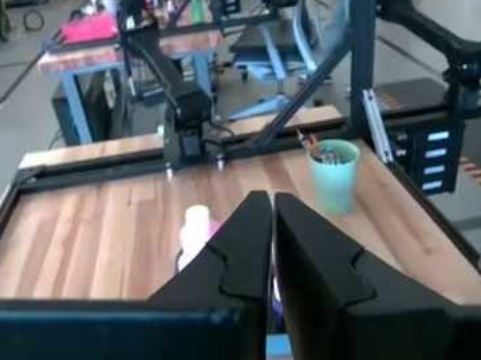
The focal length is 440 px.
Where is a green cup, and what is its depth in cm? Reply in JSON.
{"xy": [334, 178], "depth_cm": 67.9}
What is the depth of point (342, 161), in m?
0.71
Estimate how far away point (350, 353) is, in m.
0.06
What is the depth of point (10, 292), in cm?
64.8
